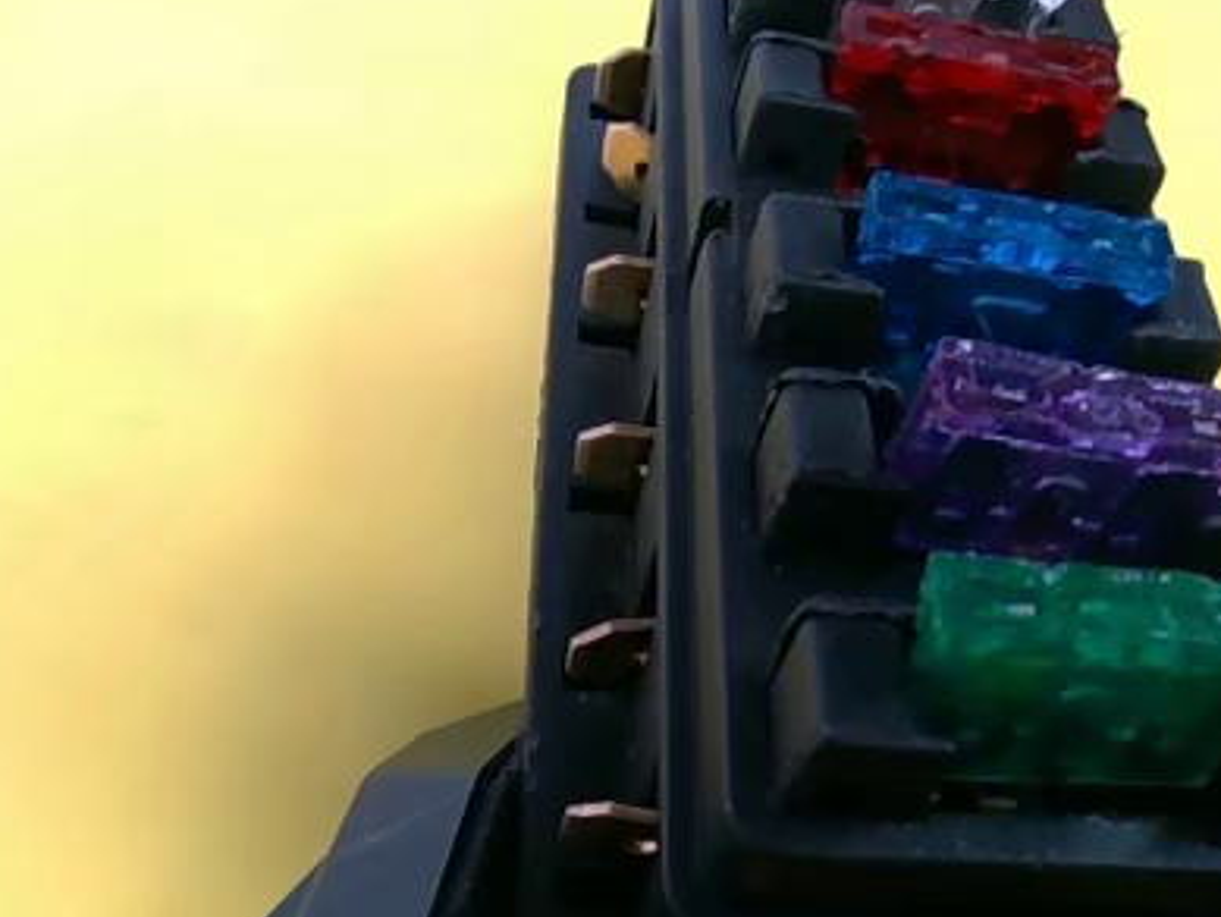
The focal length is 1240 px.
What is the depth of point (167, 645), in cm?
9.8
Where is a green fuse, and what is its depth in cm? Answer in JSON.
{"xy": [1068, 670], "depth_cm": 6.1}
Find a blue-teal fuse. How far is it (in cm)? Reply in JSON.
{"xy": [1021, 271], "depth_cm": 8.1}
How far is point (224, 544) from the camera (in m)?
0.104
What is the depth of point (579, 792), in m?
0.074
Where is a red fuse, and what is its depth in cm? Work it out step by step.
Position in the image: (971, 105)
Opposite edges: (832, 92), (1111, 107)
Apparent span = sqrt((1111 - 832)**2 + (107 - 92)**2) = 279 px
Actual span ~ 2.1 cm
Distance from the camera = focal length * actual span / apparent span = 1240 * 2.1 / 279 = 9.3 cm
